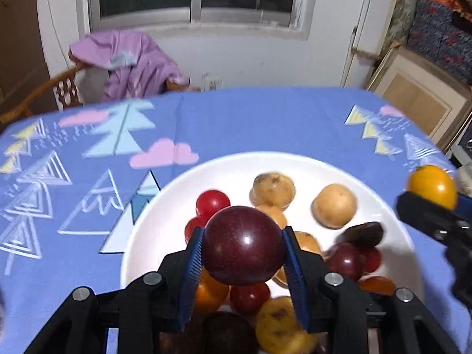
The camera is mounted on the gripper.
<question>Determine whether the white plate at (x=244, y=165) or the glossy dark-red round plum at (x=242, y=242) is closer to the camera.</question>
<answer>the glossy dark-red round plum</answer>
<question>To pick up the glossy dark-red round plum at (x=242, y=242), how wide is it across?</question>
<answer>3.7 cm</answer>
